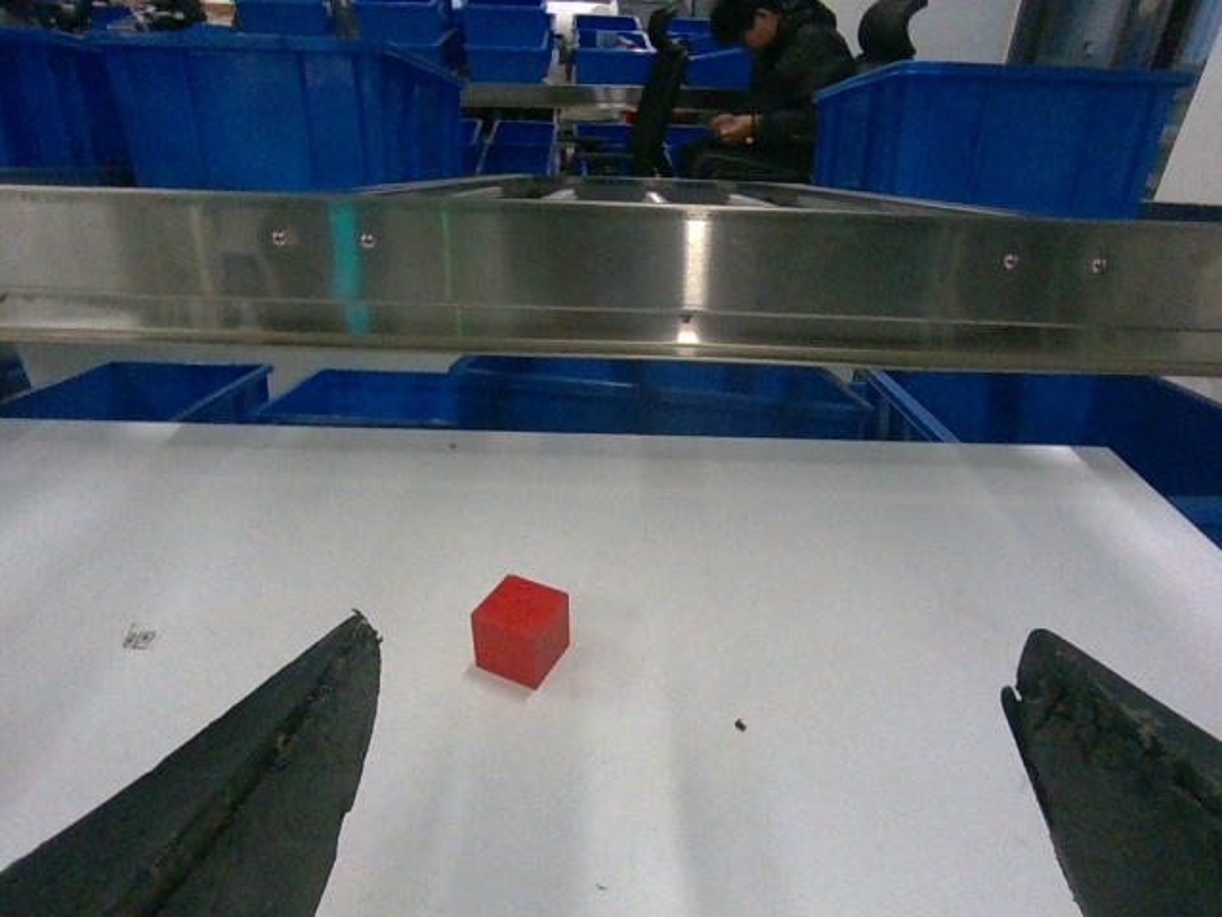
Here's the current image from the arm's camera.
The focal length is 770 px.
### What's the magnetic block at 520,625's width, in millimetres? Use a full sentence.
The magnetic block at 520,625 is approximately 49 mm in width.

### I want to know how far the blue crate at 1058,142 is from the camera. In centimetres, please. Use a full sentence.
From the viewpoint of this photo, the blue crate at 1058,142 is 89.9 cm away.

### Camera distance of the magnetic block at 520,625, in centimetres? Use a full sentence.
From the lens, the magnetic block at 520,625 is about 35.6 cm away.

